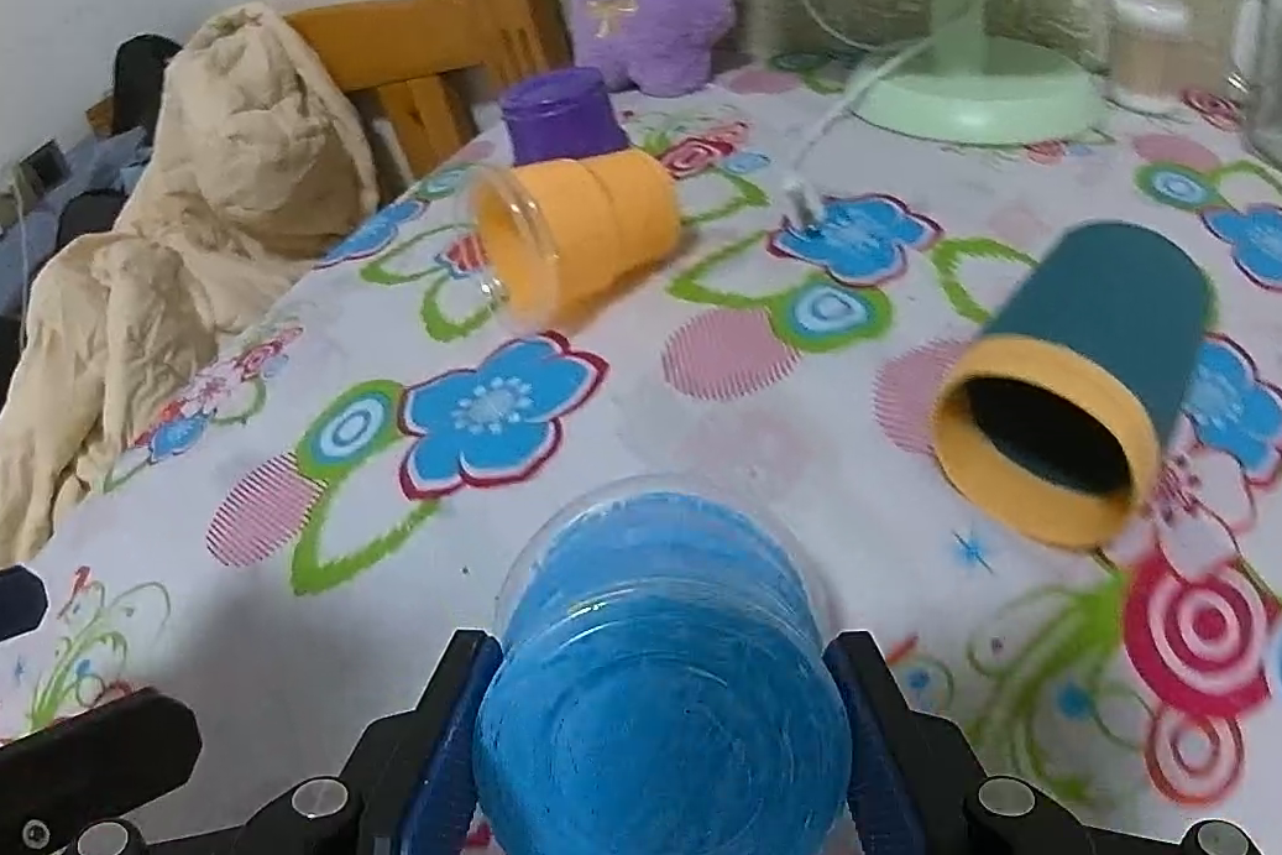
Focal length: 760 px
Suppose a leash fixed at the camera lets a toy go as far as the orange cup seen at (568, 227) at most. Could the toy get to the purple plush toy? No.
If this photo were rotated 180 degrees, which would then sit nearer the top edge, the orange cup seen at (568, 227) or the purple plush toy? The orange cup.
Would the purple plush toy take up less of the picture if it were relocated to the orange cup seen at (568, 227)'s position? No.
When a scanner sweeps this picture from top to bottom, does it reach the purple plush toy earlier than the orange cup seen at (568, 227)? Yes.
